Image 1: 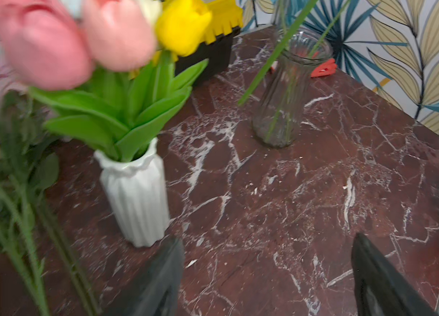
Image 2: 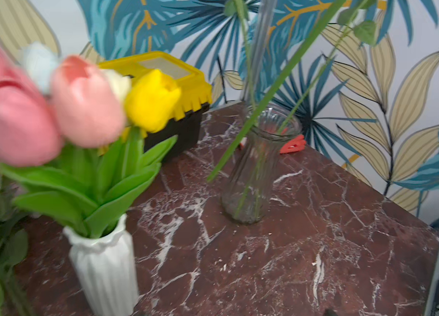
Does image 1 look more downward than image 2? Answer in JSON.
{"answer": "yes"}

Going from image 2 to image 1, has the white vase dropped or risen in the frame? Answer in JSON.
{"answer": "risen"}

